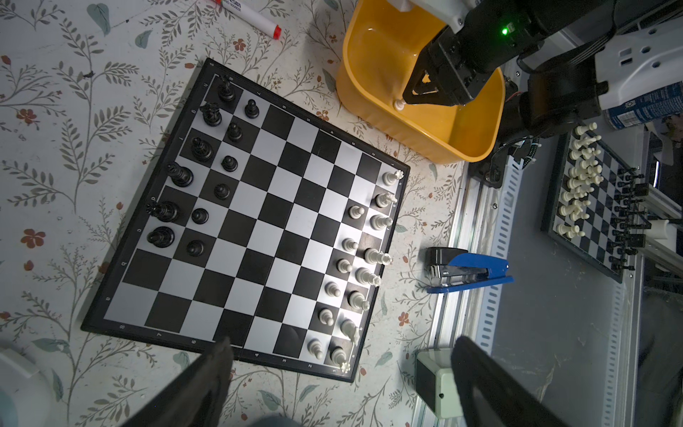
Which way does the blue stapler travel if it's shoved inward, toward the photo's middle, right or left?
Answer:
left
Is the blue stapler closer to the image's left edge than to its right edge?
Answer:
no
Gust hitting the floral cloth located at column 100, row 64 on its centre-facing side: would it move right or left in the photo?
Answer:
left
